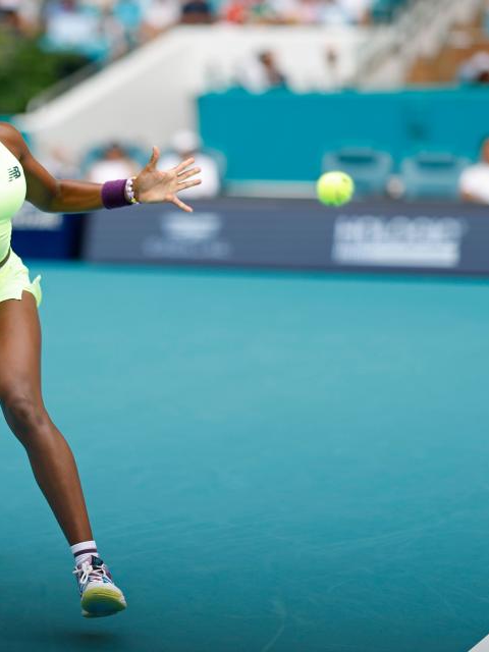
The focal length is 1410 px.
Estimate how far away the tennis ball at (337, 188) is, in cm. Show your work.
Edge pixels: (315, 188), (354, 188)
Real size ≈ 19.7 cm
Size in pixels = 354 - 315 = 39 px
Depth = focal length * real size / size in pixels = 1410 * 19.7 / 39 = 712.2 cm
